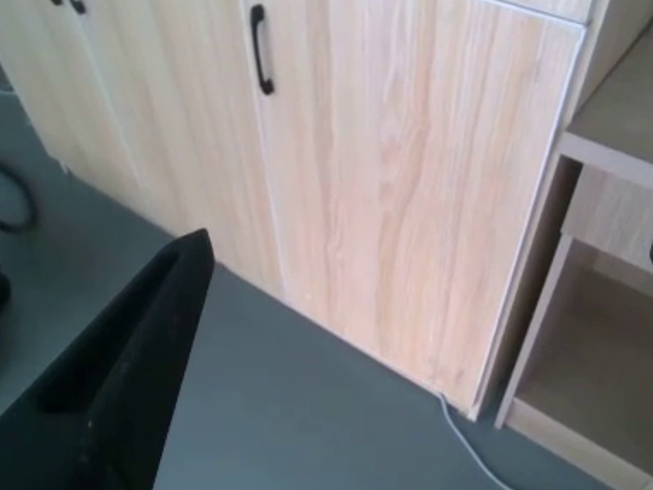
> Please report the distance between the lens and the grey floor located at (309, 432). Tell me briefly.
In this image, the depth of the grey floor located at (309, 432) is roughly 102.5 cm.
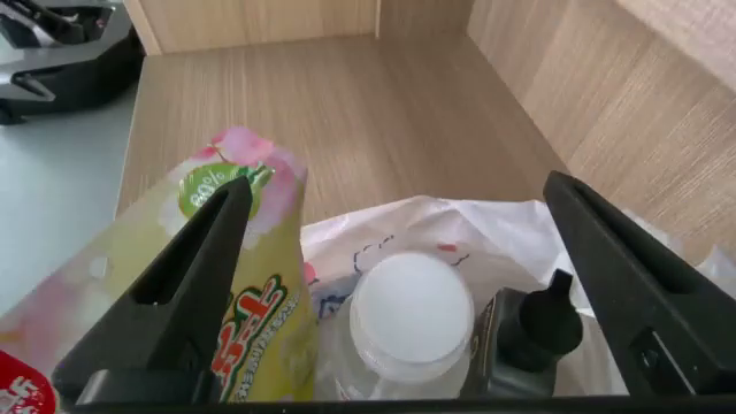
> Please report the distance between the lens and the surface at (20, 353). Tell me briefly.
In this image, the depth of the surface at (20, 353) is roughly 14.1 cm.
